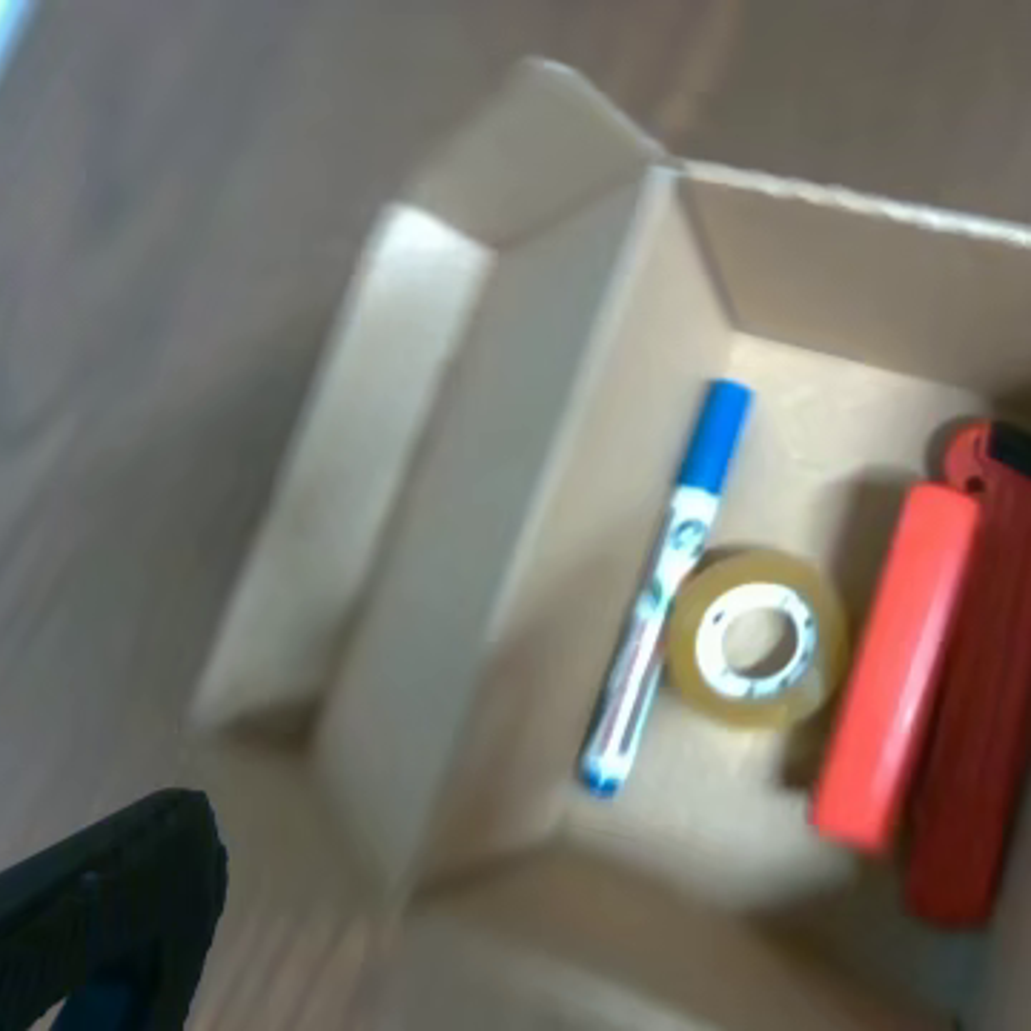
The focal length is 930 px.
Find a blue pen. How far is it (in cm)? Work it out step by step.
Position in the image: (614, 740)
Edge pixels: (595, 794), (733, 381)
Size in pixels = sqrt((733 - 595)^2 + (794 - 381)^2) = 435 px
Physical size: about 14.2 cm
Distance from the camera = focal length * physical size / size in pixels = 930 * 14.2 / 435 = 30.4 cm
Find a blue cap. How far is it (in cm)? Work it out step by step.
Position in the image: (728, 396)
Edge pixels: (698, 485), (734, 383)
Size in pixels = sqrt((734 - 698)^2 + (485 - 383)^2) = 108 px
Physical size: about 3.7 cm
Distance from the camera = focal length * physical size / size in pixels = 930 * 3.7 / 108 = 31.9 cm
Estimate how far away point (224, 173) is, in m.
0.399
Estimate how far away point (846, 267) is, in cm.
25.0
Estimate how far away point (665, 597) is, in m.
0.302
